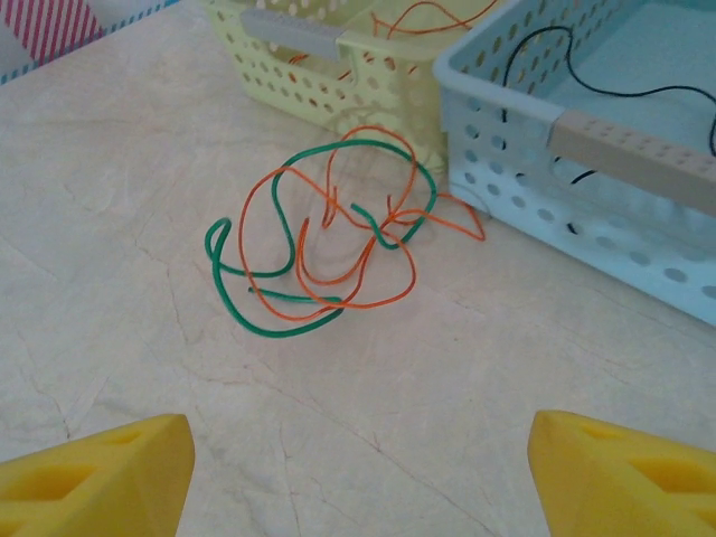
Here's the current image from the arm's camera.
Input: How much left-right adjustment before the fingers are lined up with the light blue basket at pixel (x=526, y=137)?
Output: Right: 7.0 cm.
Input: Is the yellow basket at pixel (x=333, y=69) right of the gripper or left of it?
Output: Left.
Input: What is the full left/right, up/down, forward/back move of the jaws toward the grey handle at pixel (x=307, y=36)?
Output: Left: 2.7 cm, up: 8.2 cm, forward: 20.1 cm.
